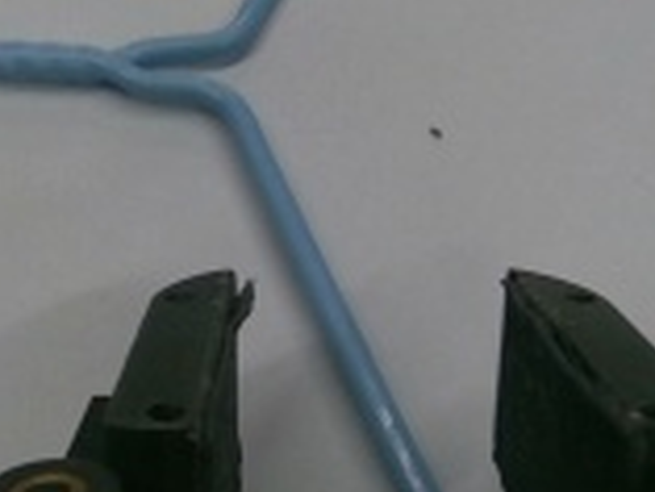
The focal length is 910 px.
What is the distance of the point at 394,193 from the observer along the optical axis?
135mm

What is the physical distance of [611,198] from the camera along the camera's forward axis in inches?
5.46

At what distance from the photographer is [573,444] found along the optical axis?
7.9cm

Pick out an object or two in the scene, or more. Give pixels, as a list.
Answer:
- wire [373, 423]

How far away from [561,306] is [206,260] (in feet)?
0.180

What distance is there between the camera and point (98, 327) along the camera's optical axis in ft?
0.392

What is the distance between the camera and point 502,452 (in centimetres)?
10.4

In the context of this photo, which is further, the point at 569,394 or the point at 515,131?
the point at 515,131

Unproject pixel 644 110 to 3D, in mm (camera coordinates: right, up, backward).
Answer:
(50, 21, -148)

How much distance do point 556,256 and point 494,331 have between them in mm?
16

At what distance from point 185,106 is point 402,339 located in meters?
0.050

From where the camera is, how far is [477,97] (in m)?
0.146

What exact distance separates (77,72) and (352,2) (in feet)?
0.156

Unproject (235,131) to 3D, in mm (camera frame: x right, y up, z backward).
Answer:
(-14, 17, -136)

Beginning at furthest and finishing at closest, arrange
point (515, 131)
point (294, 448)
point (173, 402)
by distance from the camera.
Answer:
point (515, 131) → point (294, 448) → point (173, 402)

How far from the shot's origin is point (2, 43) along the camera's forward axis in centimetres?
14.2

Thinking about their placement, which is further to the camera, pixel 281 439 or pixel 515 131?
pixel 515 131

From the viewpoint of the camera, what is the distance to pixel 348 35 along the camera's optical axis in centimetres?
15.1
